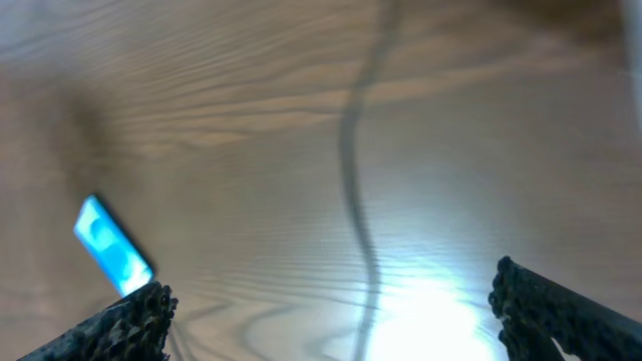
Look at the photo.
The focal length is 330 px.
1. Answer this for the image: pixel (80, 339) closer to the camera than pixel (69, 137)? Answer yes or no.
Yes
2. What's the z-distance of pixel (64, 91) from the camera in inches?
18.3 inches
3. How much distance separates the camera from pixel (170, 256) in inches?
16.1 inches
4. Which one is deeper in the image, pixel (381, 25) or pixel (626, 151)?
Pixel (381, 25)
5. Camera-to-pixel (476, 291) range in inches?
10.1 inches
